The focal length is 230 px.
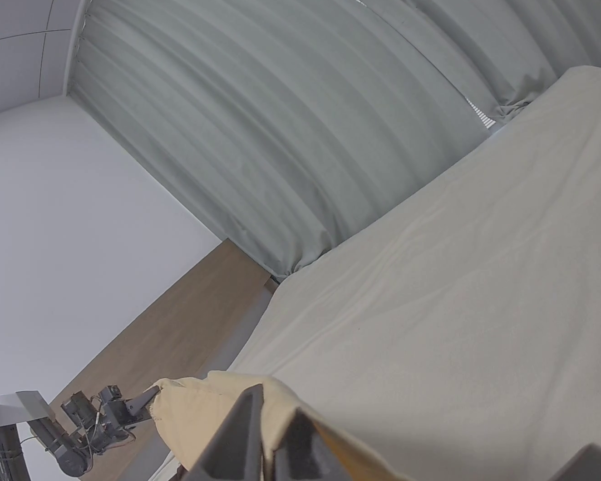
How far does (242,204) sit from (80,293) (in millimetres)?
1024

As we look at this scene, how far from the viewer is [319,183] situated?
1.200 m

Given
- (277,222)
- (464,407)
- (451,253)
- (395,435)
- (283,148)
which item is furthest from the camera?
(277,222)

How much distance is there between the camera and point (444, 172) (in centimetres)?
93.8

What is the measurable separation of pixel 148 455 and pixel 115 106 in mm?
2098

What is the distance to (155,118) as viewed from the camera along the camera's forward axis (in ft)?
4.110

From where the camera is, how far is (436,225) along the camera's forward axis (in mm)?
677

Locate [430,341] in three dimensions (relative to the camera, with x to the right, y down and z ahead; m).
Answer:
(0.238, 0.173, 0.379)

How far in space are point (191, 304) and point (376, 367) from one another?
3.284 ft

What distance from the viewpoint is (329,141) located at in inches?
42.37

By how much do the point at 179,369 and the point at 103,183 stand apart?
1.278 metres

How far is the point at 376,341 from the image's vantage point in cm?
48.3

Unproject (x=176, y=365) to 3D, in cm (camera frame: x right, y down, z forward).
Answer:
(-55.2, 56.4, 87.9)

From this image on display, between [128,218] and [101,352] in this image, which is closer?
[101,352]

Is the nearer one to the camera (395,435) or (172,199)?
(395,435)

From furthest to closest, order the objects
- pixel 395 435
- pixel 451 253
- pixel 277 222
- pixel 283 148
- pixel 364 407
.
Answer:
pixel 277 222 → pixel 283 148 → pixel 451 253 → pixel 364 407 → pixel 395 435

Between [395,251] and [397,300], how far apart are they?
244 millimetres

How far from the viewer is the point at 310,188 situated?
1253 millimetres

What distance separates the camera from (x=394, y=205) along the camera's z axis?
3.697 ft

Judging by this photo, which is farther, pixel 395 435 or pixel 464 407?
pixel 395 435

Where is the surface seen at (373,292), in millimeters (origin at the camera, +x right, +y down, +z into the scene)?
(211, 143, 656)

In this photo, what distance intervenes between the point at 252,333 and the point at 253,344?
0.268m

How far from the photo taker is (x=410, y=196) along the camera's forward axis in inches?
40.93
